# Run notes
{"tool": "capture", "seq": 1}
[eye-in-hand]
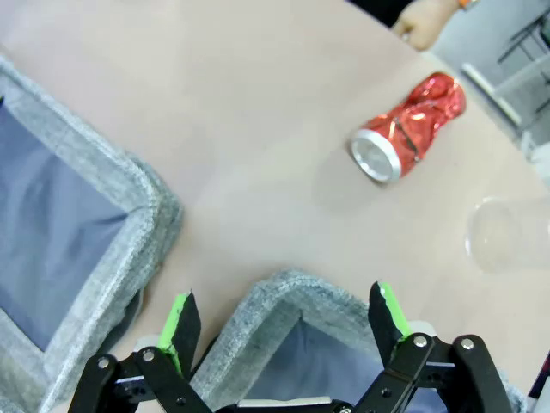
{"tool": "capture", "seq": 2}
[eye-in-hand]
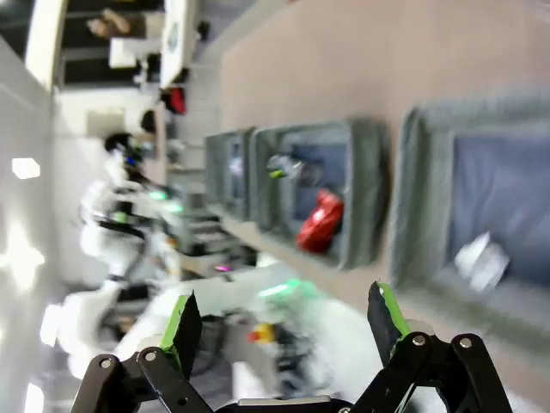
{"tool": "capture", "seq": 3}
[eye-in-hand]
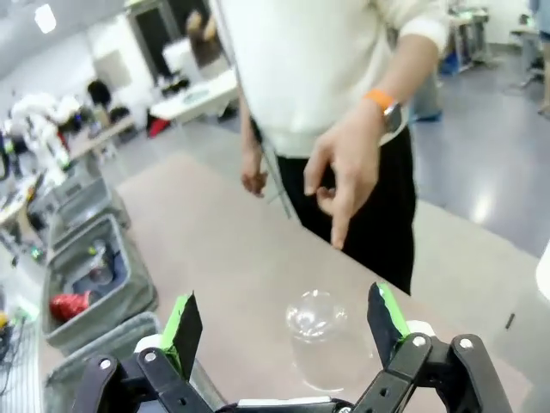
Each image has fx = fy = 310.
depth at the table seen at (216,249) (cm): 57.9
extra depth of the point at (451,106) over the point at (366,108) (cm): 216.5
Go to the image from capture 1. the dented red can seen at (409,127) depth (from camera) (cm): 23.2
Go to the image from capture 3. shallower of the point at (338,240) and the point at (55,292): point at (338,240)
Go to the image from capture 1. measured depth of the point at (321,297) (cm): 18.5
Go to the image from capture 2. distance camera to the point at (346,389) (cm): 75.8
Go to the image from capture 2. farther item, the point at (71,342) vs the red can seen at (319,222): point at (71,342)
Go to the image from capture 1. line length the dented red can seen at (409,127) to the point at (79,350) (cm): 28.3
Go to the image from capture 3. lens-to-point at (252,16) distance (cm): 43.6
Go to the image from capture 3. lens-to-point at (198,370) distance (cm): 35.4
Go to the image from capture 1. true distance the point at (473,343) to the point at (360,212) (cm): 18.8
